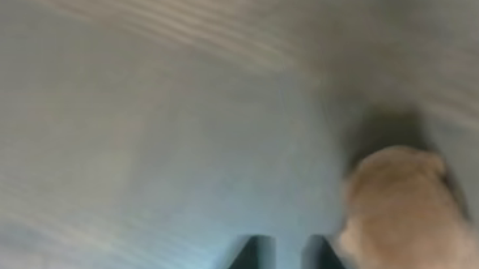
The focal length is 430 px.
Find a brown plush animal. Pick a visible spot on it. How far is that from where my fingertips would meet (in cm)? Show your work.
Where the fingertips would meet: at (277, 256), depth ≈ 9.5 cm
Brown plush animal: at (411, 242), depth ≈ 24.9 cm
Forward = object depth - fingertip depth = 24.9 - 9.5 = 15.4 cm
Right of the fingertips ≈ 7.7 cm
Down from the fingertips ≈ 4.6 cm
Straight-line distance = √(forward² + right² + down²) = √(15.4² + 7.7² + 4.6²) = 17.8 cm
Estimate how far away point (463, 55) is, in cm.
35.8
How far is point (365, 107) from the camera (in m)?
0.352
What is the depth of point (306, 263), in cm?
32.9
